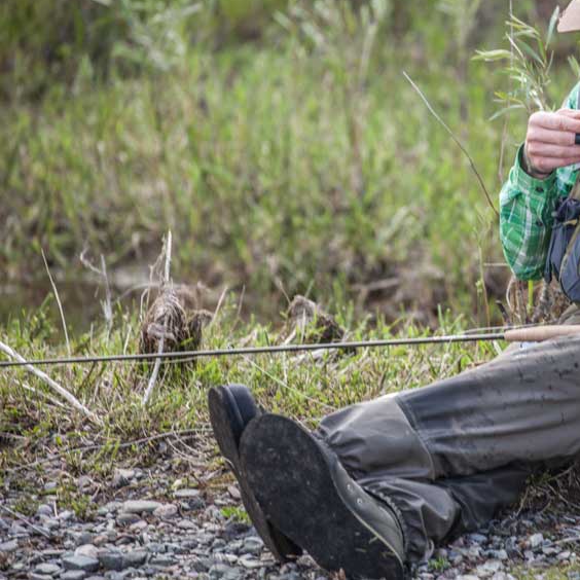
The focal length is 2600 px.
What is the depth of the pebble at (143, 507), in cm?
671.1
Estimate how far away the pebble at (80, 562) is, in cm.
609.0
